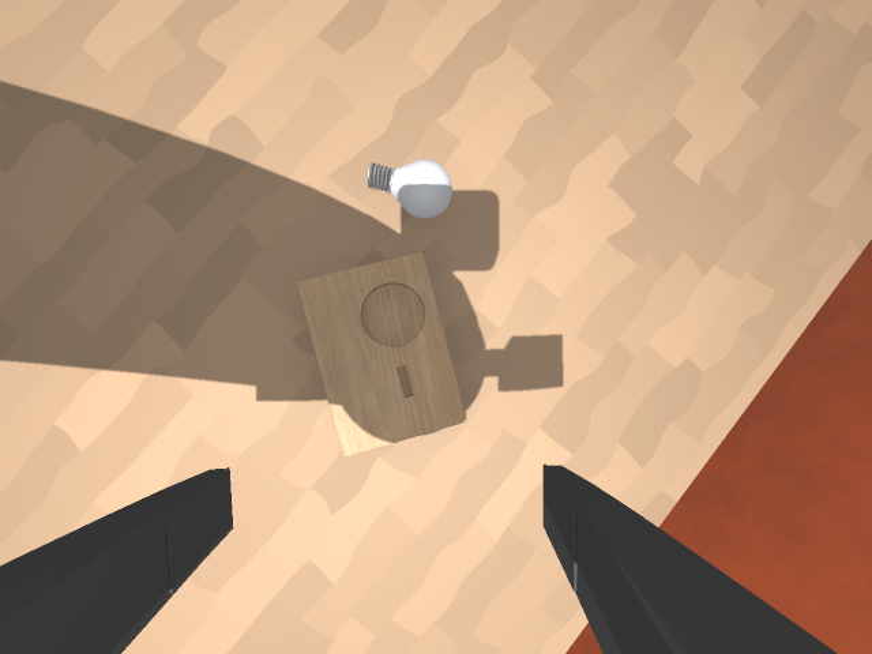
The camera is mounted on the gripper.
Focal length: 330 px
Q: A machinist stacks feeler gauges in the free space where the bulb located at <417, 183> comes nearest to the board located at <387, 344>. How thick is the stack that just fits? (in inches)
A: 0.7
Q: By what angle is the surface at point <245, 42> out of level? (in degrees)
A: 0
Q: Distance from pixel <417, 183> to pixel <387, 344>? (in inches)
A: 3.6
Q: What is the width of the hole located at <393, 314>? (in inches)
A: 1.5
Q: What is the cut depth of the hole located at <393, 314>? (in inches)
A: 0.2
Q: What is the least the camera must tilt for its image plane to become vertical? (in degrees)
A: 85
